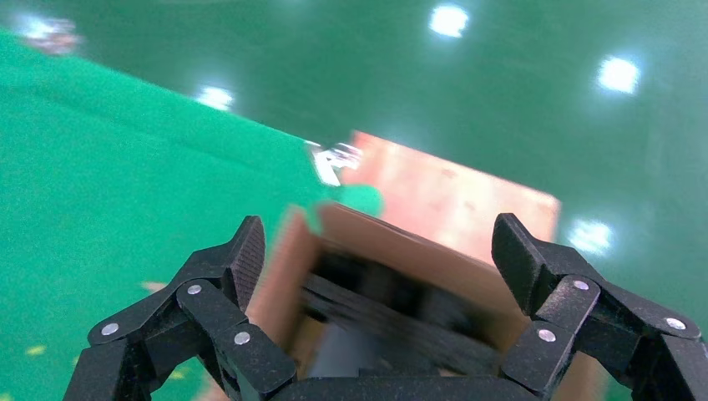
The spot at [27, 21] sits 56 centimeters from the camera.
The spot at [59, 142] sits 52 centimeters from the camera.
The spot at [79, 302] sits 47 centimeters from the camera.
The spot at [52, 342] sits 46 centimeters from the camera.
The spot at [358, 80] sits 54 centimeters from the camera.
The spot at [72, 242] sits 49 centimeters from the camera.
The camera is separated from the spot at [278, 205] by 50 centimeters.
